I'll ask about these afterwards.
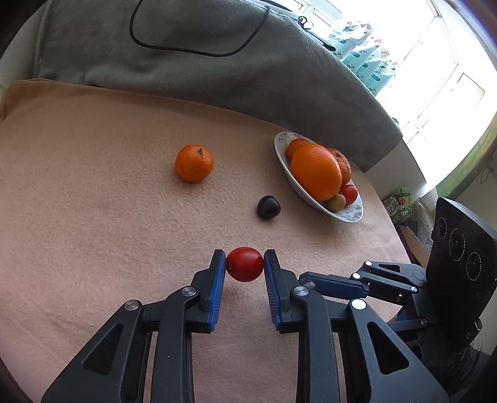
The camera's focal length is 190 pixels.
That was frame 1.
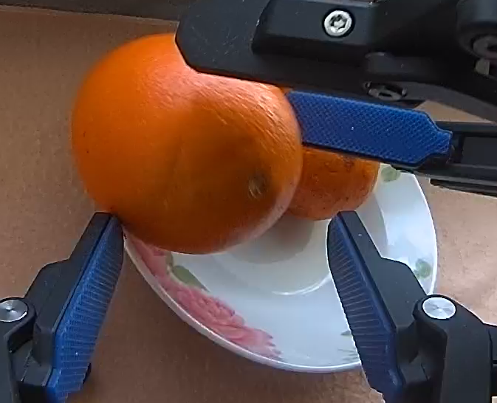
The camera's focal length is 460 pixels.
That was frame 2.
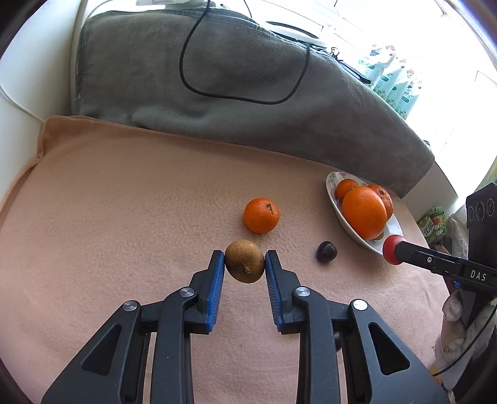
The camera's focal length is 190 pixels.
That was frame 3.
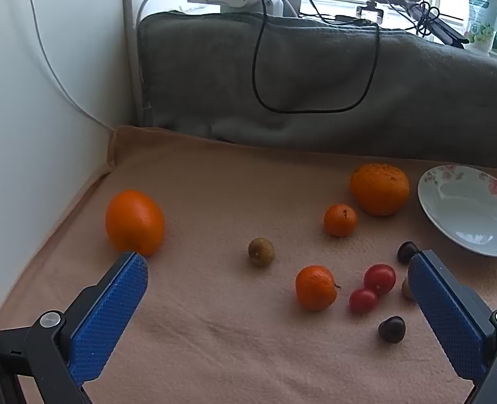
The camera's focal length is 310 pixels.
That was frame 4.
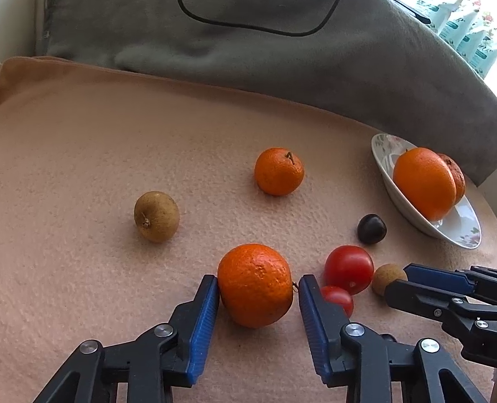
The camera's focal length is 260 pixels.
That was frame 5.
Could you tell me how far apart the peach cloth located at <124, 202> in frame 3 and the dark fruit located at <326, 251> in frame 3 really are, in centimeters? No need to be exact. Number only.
22
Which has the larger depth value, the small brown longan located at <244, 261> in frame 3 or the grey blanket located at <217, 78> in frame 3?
grey blanket
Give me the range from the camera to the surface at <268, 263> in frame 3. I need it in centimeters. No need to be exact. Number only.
11
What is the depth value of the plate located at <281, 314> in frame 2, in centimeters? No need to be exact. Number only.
19
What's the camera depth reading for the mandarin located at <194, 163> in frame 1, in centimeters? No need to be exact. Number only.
16
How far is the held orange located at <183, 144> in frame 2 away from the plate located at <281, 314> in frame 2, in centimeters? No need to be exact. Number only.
11
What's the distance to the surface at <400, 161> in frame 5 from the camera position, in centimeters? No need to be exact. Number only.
22
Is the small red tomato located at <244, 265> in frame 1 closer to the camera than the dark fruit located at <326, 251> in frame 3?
Yes.
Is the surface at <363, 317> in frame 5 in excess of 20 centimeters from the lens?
No.
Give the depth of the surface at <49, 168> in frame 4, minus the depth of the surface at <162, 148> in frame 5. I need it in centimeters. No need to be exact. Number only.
11
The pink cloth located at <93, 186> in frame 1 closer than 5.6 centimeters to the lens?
No.
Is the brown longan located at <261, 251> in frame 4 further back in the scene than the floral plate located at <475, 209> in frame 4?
No.
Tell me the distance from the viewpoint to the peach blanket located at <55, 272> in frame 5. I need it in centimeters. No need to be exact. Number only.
11
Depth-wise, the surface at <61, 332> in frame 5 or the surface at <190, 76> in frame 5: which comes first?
surface at <61, 332> in frame 5
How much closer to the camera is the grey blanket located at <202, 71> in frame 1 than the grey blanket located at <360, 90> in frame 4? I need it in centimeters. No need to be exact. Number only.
17
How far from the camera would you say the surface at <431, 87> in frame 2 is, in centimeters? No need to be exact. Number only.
7
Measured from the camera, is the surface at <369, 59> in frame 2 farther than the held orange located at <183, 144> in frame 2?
No.
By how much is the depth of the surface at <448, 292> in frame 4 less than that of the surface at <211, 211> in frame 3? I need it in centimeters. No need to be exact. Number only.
12
